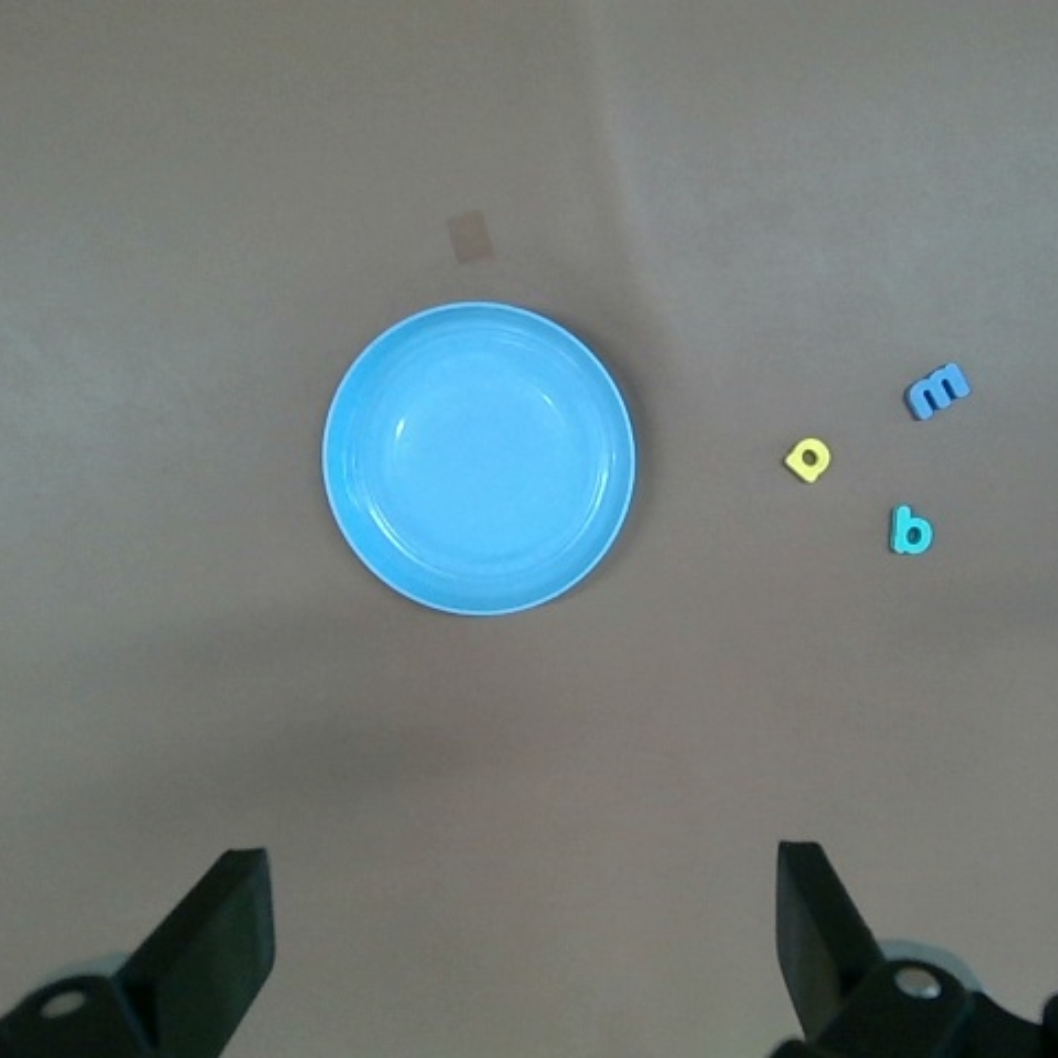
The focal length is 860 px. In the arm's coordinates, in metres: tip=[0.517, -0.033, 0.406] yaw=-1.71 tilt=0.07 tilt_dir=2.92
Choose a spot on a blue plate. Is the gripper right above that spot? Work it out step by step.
Blue plate: at (479, 435)
Spot straight below the gripper: (570, 534)
Offset right in the image ≈ -0.059 m
Offset up in the image ≈ 0.065 m
Image right, in the arm's axes = (cos(yaw), sin(yaw)) = (cos(-1.71), sin(-1.71)) = (-0.139, -0.990)
Image up, in the arm's axes = (-sin(yaw), cos(yaw)) = (0.990, -0.139)
Move = offset right × image right + offset up × image up = -0.059 × (-0.139, -0.990) + 0.065 × (0.990, -0.139) = (0.073, 0.049) m
Goal = tip + move = (0.517, -0.033) + (0.073, 0.049) = (0.590, 0.016) m
Distance to move = √(0.073² + 0.049²) = 0.088 m
Lined up (within 0.02 m)? 0.088 ≥ 0.02, so no
